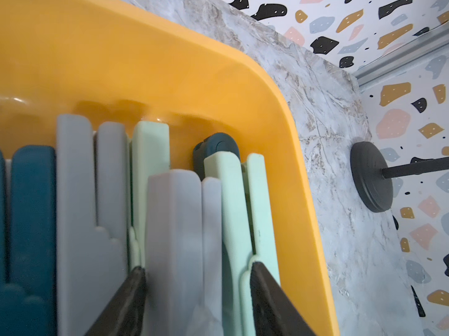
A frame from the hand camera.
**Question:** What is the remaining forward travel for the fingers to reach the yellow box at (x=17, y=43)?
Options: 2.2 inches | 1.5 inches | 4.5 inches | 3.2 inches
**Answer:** 1.5 inches

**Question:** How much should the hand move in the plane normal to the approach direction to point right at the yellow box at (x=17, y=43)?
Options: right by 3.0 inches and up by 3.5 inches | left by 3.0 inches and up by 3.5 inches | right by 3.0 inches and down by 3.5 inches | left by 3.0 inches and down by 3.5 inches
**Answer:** left by 3.0 inches and up by 3.5 inches

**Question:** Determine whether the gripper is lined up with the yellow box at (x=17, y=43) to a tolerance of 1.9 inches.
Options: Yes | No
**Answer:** No

